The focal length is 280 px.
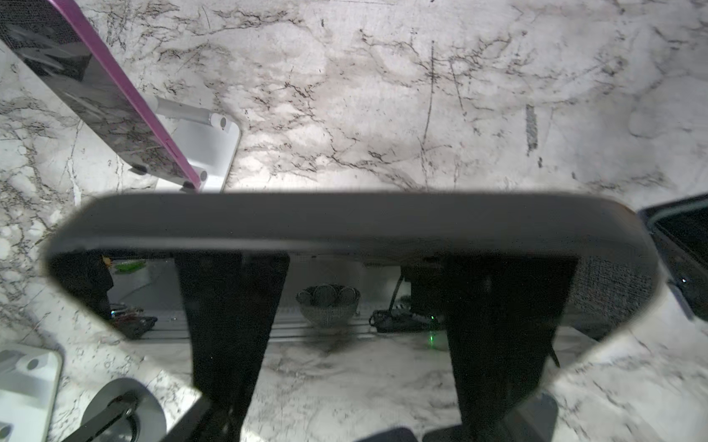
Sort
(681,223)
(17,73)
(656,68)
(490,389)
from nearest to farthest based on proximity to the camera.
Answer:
(490,389) → (681,223) → (656,68) → (17,73)

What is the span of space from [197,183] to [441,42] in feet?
0.856

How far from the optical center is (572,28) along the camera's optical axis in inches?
10.69

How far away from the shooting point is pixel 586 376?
0.786ft

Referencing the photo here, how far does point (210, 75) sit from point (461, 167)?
0.889 ft

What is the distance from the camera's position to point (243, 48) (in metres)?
0.294

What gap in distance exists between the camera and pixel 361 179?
271mm

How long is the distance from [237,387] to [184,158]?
19.0 centimetres

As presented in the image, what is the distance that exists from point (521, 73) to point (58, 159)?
48.4 centimetres

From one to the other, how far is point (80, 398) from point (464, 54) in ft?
1.608

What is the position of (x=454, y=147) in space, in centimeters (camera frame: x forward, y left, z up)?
(26.8, -9.5, 6.5)

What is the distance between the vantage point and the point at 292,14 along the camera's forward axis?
29.4 cm

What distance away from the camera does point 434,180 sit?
0.873ft

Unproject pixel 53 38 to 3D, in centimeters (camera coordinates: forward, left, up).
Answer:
(13.3, 14.6, 8.3)

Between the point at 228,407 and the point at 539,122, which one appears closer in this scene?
the point at 228,407

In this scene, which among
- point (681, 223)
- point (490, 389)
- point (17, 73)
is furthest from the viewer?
point (17, 73)

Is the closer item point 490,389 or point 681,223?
point 490,389

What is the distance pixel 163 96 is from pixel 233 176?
0.384 feet

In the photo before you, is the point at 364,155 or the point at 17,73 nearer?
the point at 364,155

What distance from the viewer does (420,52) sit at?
0.280m

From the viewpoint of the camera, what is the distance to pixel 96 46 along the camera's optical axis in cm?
13.4

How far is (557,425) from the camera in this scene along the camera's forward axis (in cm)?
23.7

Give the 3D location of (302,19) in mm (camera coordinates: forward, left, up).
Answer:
(293, 55, 197)
